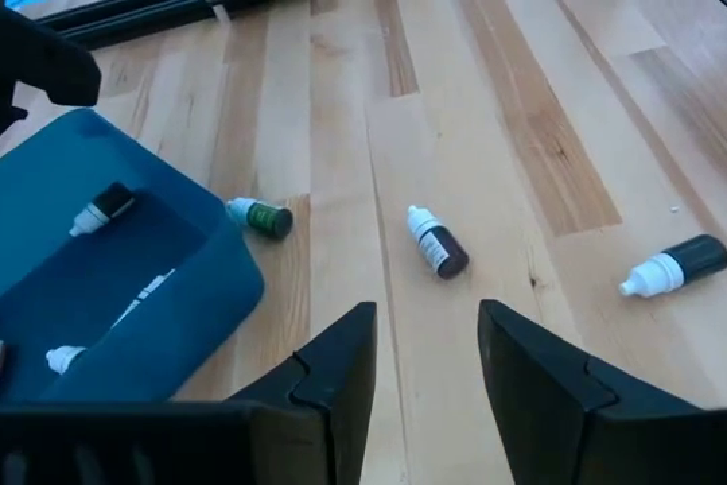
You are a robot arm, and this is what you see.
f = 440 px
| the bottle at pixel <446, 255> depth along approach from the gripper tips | 11.3 cm. |
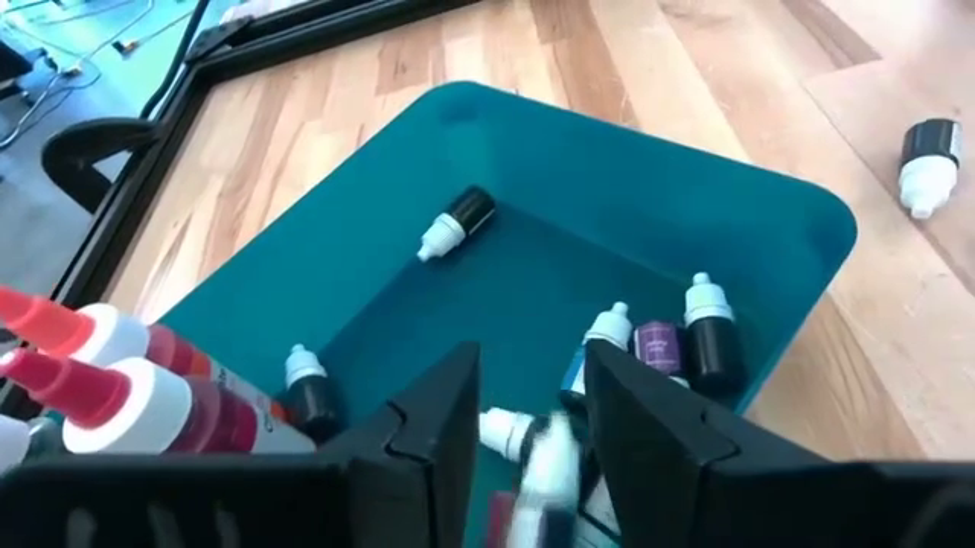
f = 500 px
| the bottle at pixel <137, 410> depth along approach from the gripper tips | 1.0 cm. |
